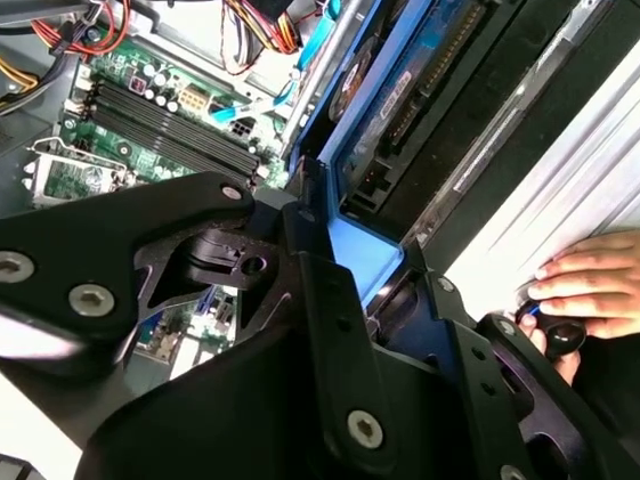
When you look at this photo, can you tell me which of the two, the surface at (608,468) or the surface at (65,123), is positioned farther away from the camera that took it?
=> The surface at (65,123)
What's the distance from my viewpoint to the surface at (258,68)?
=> 34.0 centimetres
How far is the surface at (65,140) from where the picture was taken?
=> 35.8 centimetres
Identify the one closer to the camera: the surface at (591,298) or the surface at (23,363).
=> The surface at (23,363)
